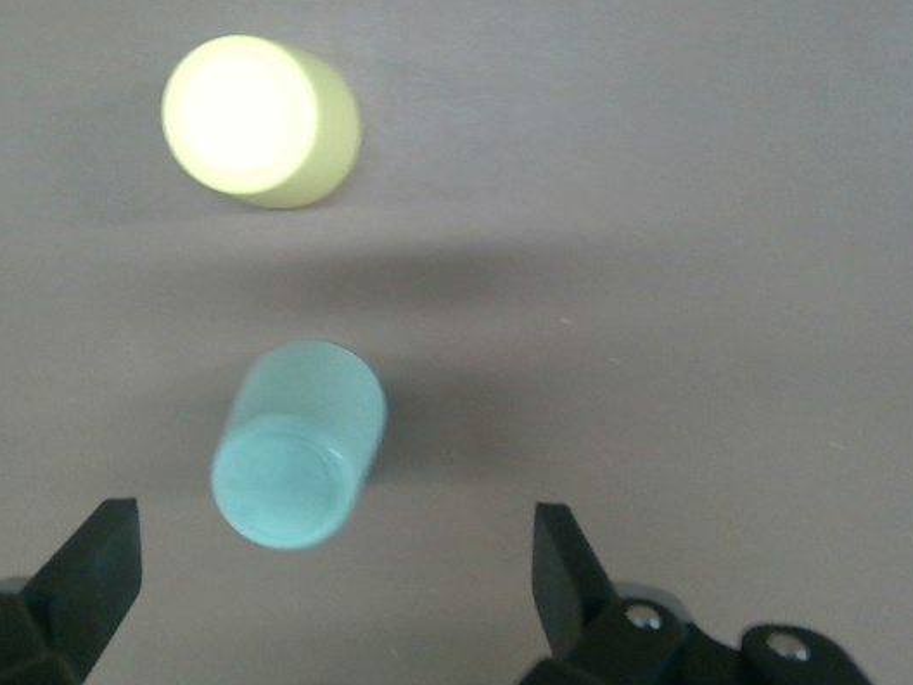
Working up from the photo's lower edge, would the yellow cup at (253, 120) be met sooner than the mint cup at (300, 445)?
A. no B. yes
Answer: A.
Would it be wrong to say the yellow cup at (253, 120) is in the left half of the picture?
A. yes B. no
Answer: B.
